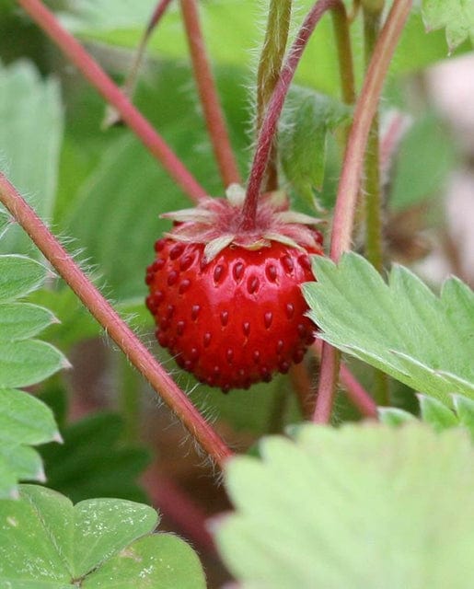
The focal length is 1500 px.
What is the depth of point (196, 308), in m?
0.11
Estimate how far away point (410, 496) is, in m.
0.08
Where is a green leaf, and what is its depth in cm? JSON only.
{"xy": [307, 137], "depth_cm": 12.3}
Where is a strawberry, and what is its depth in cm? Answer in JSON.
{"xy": [233, 290], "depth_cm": 11.1}
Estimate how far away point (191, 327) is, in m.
0.11
